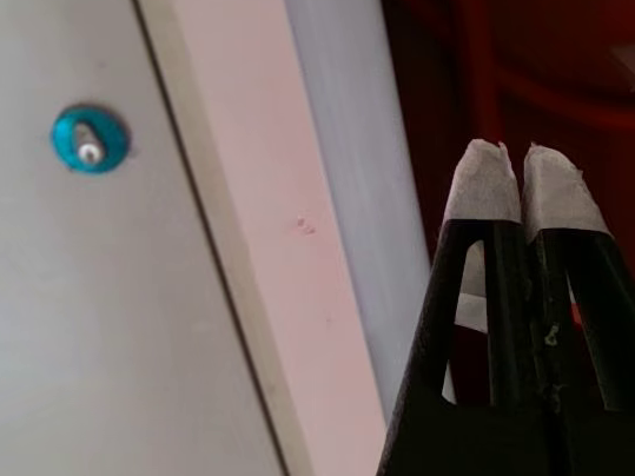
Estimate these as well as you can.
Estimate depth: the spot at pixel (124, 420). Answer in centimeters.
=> Estimated at 68.7 cm.
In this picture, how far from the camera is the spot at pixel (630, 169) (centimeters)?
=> Its depth is about 51.2 cm.
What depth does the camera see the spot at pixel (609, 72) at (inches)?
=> Depth: 19.0 in.
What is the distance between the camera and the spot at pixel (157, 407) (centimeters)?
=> Looks like 68.1 cm.
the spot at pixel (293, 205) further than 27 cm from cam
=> Yes.
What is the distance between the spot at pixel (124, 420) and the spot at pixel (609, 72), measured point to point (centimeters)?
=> That's roughly 48.2 cm.
